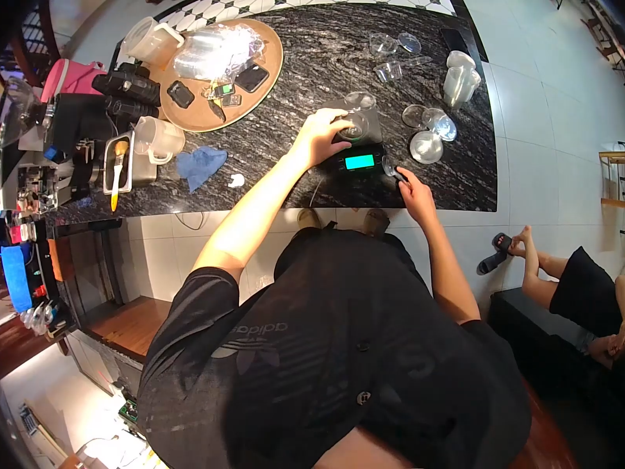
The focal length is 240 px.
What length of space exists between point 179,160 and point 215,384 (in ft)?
2.162

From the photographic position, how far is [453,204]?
548 mm

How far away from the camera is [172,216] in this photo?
5.351 ft

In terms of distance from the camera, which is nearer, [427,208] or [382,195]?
[427,208]

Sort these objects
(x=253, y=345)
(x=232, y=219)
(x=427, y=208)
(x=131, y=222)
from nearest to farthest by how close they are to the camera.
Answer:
(x=253, y=345), (x=232, y=219), (x=427, y=208), (x=131, y=222)

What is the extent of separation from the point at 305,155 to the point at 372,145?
0.673 ft

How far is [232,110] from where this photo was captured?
56.7 cm

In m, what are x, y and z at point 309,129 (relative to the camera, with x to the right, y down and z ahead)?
(-0.006, -0.202, 0.431)

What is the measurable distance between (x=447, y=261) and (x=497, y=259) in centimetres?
135.2

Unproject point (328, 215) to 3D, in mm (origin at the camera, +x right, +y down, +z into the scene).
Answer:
(94, -112, 1440)

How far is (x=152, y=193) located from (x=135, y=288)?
187.3 centimetres

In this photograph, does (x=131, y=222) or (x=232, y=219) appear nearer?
(x=232, y=219)

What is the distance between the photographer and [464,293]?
1.201ft

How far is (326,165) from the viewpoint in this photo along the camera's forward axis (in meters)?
0.575

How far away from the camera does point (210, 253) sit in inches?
12.60

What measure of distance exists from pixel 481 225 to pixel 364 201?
1298 mm

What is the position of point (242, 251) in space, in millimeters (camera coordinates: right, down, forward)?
(-105, 25, 351)

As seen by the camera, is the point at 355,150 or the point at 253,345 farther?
the point at 355,150

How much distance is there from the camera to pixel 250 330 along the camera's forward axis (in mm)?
213

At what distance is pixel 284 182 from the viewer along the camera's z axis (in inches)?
15.88

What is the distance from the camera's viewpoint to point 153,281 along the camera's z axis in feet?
5.785

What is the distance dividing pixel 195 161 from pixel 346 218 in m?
0.976

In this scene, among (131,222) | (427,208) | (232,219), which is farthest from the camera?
(131,222)
